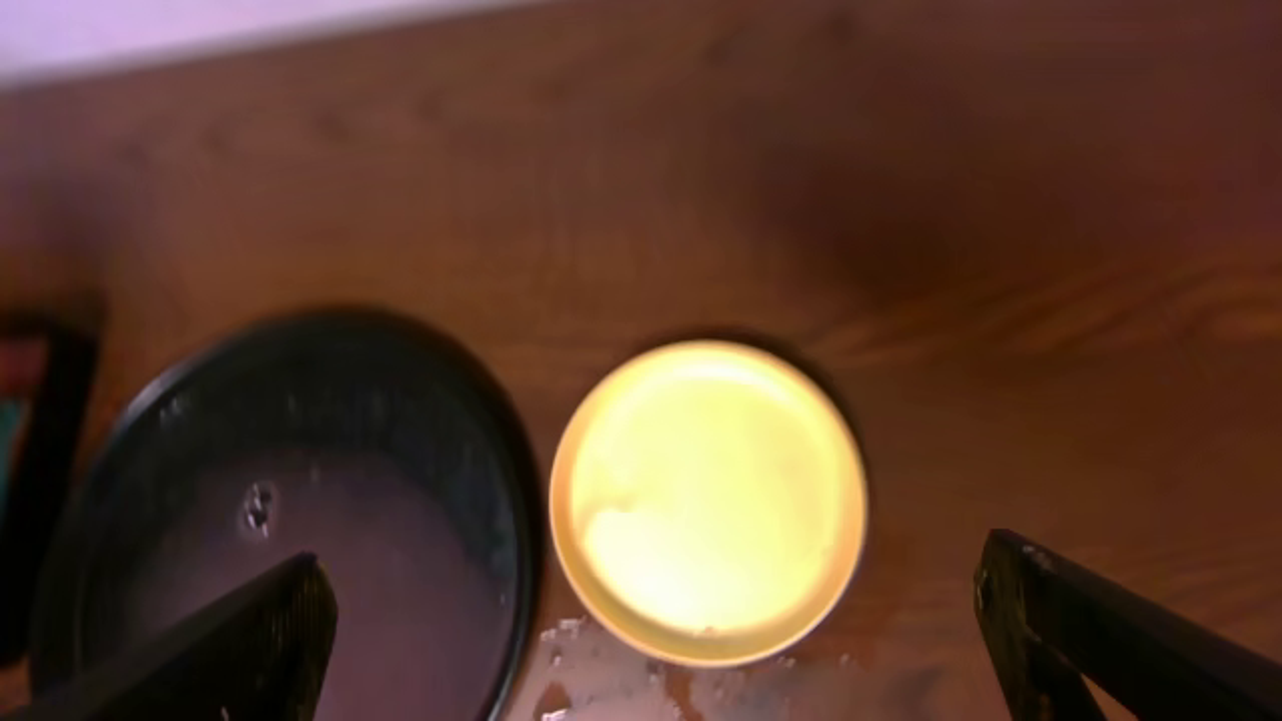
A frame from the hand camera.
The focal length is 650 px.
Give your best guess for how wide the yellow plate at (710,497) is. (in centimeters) Maybe 19.2 cm.
